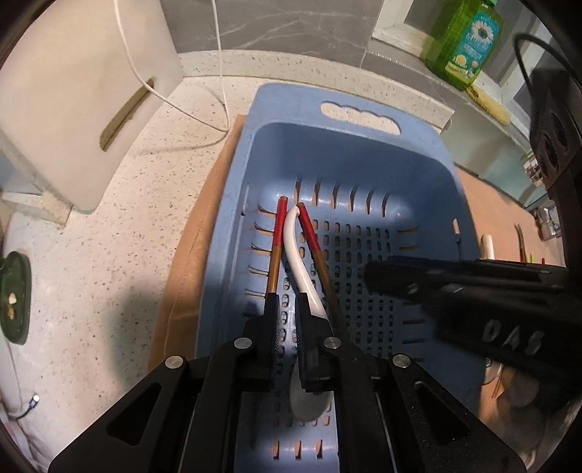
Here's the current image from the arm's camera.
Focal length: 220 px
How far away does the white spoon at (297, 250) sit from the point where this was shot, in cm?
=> 17.0 cm
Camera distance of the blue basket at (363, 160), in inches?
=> 6.7 in
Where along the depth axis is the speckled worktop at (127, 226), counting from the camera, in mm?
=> 183 mm
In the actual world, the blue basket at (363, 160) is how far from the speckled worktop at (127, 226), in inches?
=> 9.1 in
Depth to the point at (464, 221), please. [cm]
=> 13.5 cm
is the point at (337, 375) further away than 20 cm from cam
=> no
